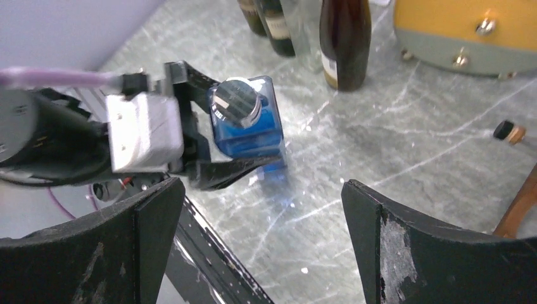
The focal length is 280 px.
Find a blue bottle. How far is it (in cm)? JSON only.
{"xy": [245, 114], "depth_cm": 22.2}
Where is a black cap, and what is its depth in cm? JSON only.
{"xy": [506, 126], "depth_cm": 37.5}
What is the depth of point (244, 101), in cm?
21.8
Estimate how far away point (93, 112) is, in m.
0.649
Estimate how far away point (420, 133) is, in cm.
45.8
